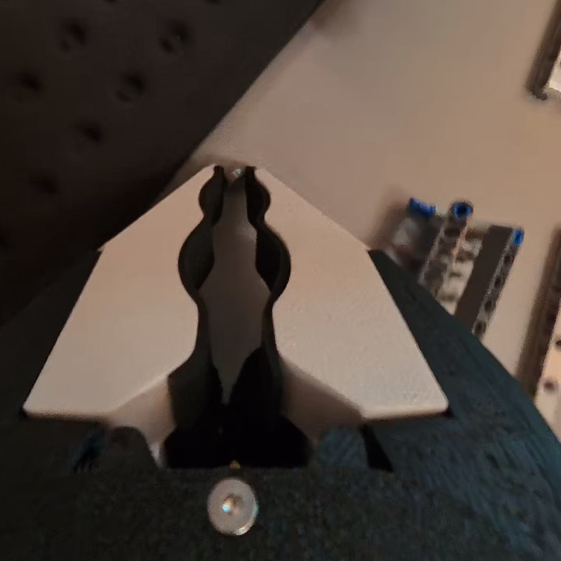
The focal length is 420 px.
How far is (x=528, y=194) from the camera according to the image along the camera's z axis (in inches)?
6.67

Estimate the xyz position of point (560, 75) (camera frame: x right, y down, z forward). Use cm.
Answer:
(10.2, -7.7, 15.7)

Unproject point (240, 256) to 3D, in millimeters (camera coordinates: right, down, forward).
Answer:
(-16, -10, 154)

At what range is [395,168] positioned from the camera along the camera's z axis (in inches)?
6.27

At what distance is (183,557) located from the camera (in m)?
0.050

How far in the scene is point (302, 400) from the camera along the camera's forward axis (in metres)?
0.074

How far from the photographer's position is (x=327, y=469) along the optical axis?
0.062 metres

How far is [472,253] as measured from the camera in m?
0.149

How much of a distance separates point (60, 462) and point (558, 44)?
0.201 metres

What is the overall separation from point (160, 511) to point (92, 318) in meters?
0.038

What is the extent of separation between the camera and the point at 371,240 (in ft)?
0.530

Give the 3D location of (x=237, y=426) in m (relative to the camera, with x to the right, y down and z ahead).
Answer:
(-0.017, 0.051, 0.162)

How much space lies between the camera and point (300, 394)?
0.073m

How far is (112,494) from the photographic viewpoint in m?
0.054
